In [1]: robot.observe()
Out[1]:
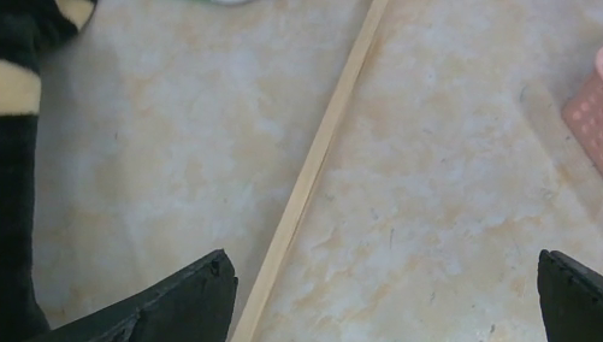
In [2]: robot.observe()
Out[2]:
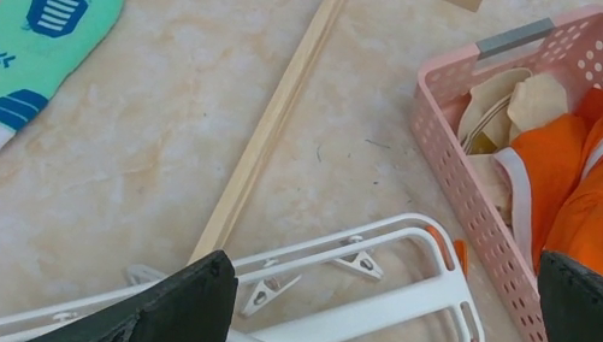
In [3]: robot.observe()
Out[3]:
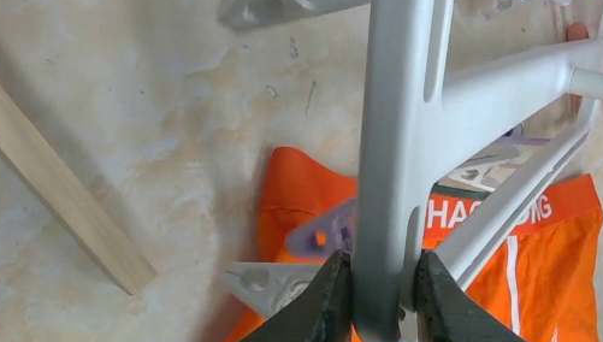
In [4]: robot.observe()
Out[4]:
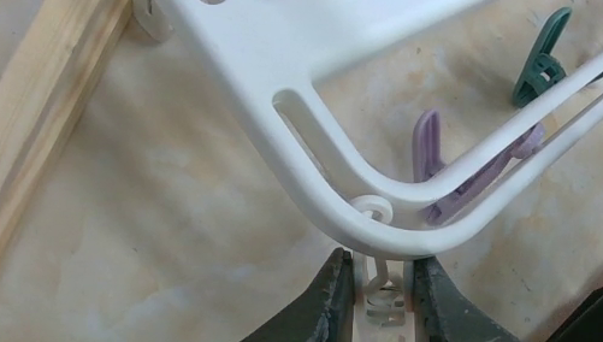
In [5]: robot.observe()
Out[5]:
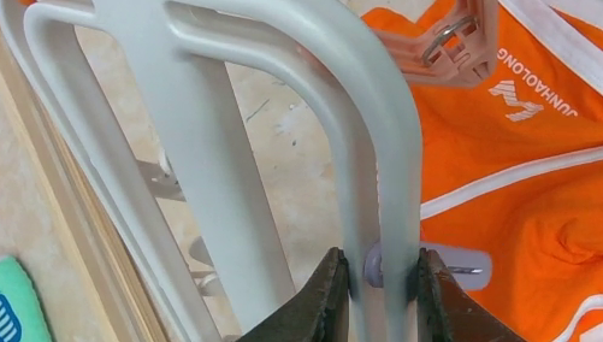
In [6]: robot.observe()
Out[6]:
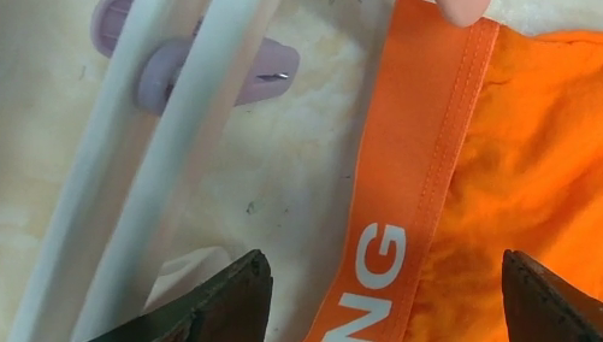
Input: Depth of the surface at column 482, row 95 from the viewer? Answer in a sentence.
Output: The surface at column 482, row 95 is at a depth of 0.158m.
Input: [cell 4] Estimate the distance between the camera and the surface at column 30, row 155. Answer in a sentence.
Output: The surface at column 30, row 155 lies at roughly 0.173m from the camera.
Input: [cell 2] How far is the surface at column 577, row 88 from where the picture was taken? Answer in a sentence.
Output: The camera sees the surface at column 577, row 88 at a depth of 0.506m.
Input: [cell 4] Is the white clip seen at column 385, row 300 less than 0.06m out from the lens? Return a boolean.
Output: false
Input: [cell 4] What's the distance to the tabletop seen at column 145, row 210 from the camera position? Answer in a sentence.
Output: Seen from the camera, the tabletop seen at column 145, row 210 lies at a depth of 0.198m.
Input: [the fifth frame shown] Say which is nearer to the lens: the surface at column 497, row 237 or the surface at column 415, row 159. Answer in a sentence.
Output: Between the surface at column 497, row 237 and the surface at column 415, row 159, the one that comes first in depth is the surface at column 415, row 159.
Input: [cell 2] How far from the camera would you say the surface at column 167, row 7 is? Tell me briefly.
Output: The depth of the surface at column 167, row 7 is 0.534m.
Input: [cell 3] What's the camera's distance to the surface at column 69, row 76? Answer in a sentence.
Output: The surface at column 69, row 76 appears at a camera distance of 0.214m.
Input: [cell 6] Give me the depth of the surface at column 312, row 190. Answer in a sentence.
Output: Looking through the camera, the surface at column 312, row 190 is about 0.168m away.
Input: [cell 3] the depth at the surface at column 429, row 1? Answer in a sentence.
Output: The z-distance from the camera to the surface at column 429, row 1 is 0.104m.
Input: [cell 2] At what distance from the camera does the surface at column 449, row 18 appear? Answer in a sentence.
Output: The image puts the surface at column 449, row 18 at a depth of 0.541m.
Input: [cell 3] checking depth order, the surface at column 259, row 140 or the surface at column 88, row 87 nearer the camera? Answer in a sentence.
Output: Between the surface at column 259, row 140 and the surface at column 88, row 87, the one more in the foreground is the surface at column 88, row 87.
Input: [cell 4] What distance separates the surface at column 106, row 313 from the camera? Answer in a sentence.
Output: The z-distance from the camera to the surface at column 106, row 313 is 0.189m.
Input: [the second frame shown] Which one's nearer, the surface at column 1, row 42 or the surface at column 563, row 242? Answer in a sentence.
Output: Of the surface at column 1, row 42 and the surface at column 563, row 242, the one in front from the camera's view is the surface at column 563, row 242.
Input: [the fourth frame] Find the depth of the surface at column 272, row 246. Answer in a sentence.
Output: The range from the camera to the surface at column 272, row 246 is 0.207m.
